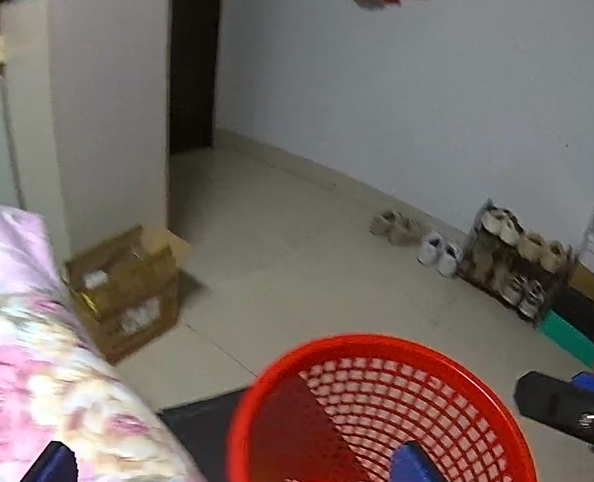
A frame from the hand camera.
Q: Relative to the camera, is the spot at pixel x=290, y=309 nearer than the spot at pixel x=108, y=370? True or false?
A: false
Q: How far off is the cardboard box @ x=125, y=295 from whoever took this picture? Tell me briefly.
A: Roughly 985 millimetres from the viewpoint.
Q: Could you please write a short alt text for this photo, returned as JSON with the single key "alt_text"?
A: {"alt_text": "A room with a pale tiled floor, floral bedding, an open box, shoes along the wall and a basket in the foreground."}
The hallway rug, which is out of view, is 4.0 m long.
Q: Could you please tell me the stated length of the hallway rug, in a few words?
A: 4.0 m
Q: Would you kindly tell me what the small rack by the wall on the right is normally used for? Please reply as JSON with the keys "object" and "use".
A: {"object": "rack", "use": "storing and organising shoes"}
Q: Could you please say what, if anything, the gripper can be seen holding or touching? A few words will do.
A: Nothing that can be clearly seen
